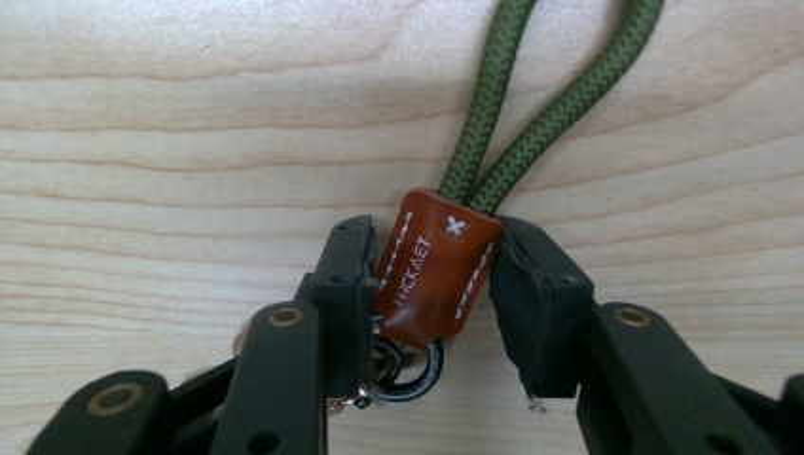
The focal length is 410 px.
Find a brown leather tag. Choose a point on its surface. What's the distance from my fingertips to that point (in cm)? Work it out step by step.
Where the fingertips would meet: at (433, 258), depth ≈ 11.2 cm
Brown leather tag: at (433, 268), depth ≈ 8.2 cm
Ahead = object depth - fingertip depth = 8.2 - 11.2 = -3.0 cm
Right of the fingertips ≈ -0.2 cm
Down from the fingertips ≈ 0.0 cm
Distance = √(ahead² + right² + down²) = √((-3.0)² + (-0.2)² + 0.0²) = 3.0 cm
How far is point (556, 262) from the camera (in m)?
0.074
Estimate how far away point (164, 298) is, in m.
0.113
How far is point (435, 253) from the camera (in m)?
0.081
